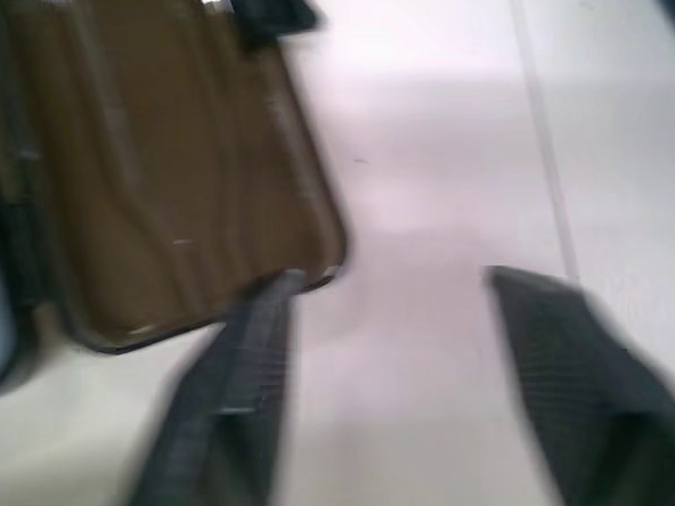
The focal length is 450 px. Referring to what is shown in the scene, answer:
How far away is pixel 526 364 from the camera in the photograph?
85 millimetres

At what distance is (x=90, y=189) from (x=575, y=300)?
0.419ft

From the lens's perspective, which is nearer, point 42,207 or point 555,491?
point 555,491

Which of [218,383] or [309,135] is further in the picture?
[309,135]

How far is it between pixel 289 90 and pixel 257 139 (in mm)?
22

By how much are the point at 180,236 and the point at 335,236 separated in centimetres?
4.7

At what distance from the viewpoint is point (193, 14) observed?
15.0cm

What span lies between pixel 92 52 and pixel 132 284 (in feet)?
0.25

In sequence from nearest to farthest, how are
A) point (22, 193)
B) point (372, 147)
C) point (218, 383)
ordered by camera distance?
point (218, 383), point (22, 193), point (372, 147)

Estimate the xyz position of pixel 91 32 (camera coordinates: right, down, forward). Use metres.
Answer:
(-0.078, -0.070, 0.141)

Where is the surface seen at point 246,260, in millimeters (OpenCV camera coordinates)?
(-28, 2, 136)

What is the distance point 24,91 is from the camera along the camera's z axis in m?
0.13

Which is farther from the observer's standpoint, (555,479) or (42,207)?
(42,207)

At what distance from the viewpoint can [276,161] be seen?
0.15 metres

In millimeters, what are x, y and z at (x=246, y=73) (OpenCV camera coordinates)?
(-30, -60, 150)

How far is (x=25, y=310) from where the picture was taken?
0.12m

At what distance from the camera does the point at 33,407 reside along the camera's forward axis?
115 millimetres

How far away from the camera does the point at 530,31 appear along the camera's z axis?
19.4 cm

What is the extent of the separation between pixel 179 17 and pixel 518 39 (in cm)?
13.7

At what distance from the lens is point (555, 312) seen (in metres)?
0.08

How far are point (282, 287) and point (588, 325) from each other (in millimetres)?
55

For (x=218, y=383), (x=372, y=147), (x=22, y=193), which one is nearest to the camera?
(x=218, y=383)

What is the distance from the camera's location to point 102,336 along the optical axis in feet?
0.40
